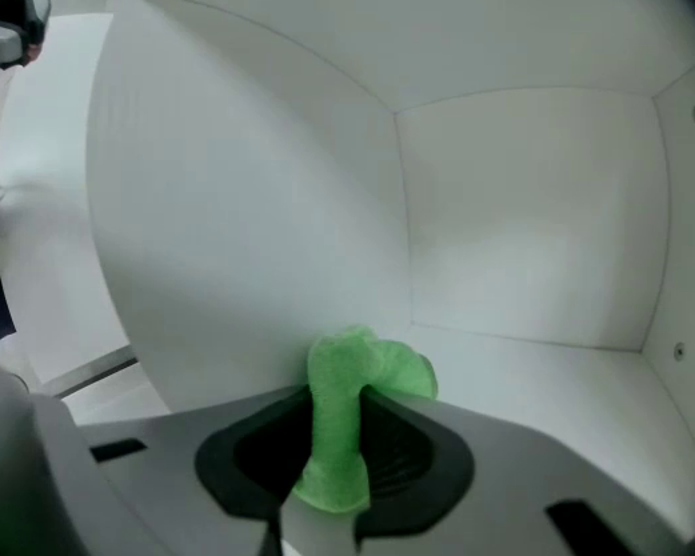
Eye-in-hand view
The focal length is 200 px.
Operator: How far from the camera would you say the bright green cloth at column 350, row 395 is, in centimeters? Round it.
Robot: Around 9 cm
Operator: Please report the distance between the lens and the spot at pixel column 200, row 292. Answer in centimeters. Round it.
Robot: Around 7 cm
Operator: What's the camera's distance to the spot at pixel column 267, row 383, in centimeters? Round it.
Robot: Around 9 cm
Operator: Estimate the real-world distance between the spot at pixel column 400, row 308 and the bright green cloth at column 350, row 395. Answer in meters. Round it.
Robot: Around 0.14 m
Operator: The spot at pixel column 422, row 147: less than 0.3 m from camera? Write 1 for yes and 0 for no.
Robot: 1
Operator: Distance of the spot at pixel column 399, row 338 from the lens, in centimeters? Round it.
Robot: Around 23 cm
